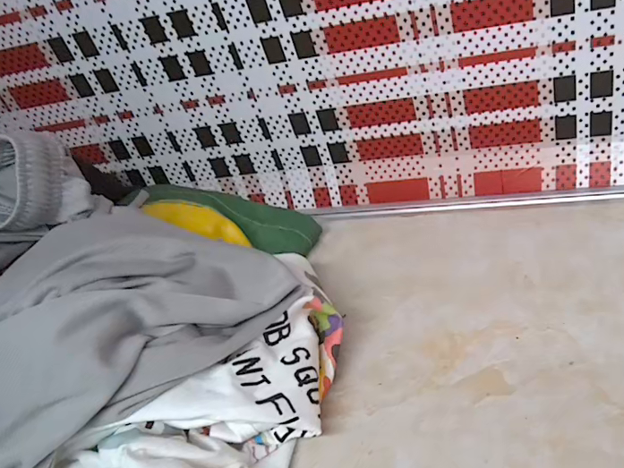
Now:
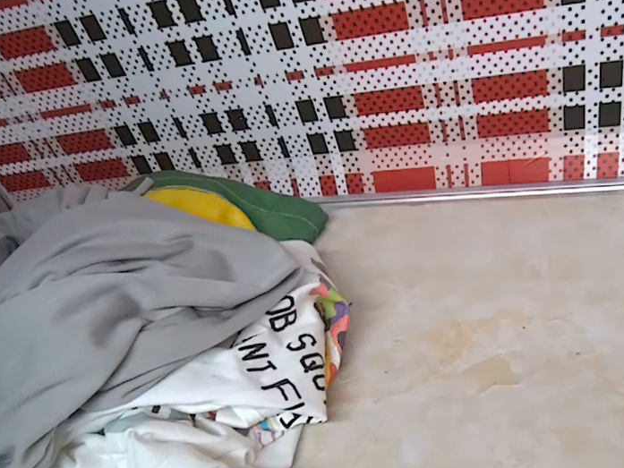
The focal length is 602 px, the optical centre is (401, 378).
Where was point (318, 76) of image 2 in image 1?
[310, 89]
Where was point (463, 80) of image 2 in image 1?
[454, 91]
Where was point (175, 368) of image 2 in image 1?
[175, 384]
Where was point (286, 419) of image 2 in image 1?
[281, 433]
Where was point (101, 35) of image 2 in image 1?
[94, 51]
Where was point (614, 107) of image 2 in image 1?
[605, 117]
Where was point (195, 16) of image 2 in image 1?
[188, 32]
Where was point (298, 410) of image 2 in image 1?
[292, 424]
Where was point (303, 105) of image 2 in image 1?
[295, 118]
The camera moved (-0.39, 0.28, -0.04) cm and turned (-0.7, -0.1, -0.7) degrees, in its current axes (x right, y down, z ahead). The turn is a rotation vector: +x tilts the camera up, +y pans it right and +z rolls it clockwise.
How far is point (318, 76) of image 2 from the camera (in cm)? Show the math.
Same point in image 1: (310, 89)
Lens distortion: small, but non-square pixels can throw off triangulation
Depth by eye ~ 56.8 cm
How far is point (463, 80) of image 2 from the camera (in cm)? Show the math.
Same point in image 1: (454, 91)
Lens distortion: small, but non-square pixels can throw off triangulation
Depth by eye ~ 54.0 cm
